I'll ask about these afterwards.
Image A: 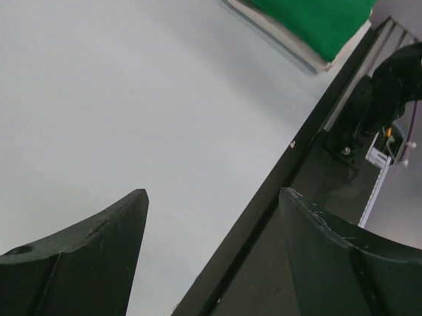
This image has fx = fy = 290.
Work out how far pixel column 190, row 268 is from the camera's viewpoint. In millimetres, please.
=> Pixel column 190, row 268 has a depth from the camera of 344 mm.
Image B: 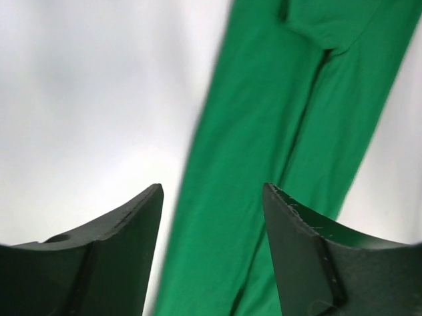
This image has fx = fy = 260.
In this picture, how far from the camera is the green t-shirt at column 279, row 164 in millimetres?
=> From the viewpoint of this photo, the green t-shirt at column 279, row 164 is 286 mm away.
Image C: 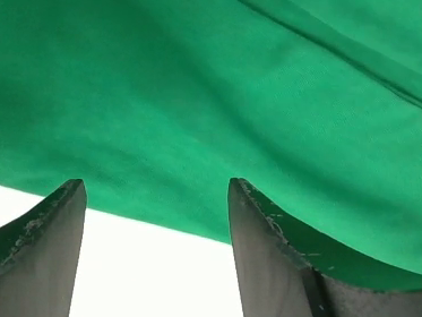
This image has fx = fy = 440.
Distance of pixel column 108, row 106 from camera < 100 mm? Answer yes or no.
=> No
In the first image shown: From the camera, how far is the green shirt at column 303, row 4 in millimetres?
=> The range from the camera to the green shirt at column 303, row 4 is 488 mm.
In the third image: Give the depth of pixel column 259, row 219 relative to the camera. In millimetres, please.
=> The distance between the lens and pixel column 259, row 219 is 109 mm.
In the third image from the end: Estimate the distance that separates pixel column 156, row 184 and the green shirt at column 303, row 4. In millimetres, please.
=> The actual distance between pixel column 156, row 184 and the green shirt at column 303, row 4 is close to 385 mm.
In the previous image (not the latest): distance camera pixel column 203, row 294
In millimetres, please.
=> Pixel column 203, row 294 appears at a camera distance of 311 mm.
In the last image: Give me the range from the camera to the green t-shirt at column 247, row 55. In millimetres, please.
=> The depth of the green t-shirt at column 247, row 55 is 173 mm.
